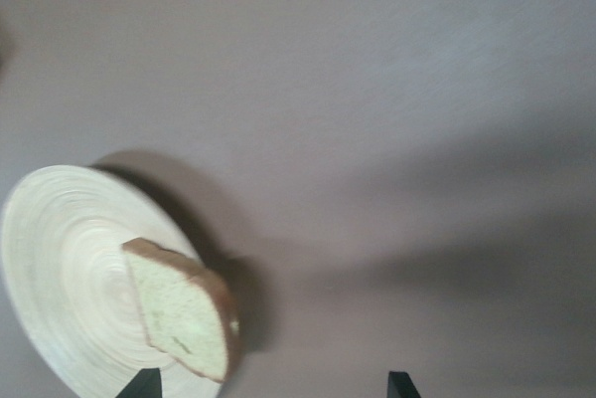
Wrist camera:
- Which side of the image centre is crowded by the plate seen at <68, 218>, right or left?
= left
- In a list sorted by decreasing x-coordinate, would an object exactly at the image centre come after or before the plate seen at <68, 218>?
= before
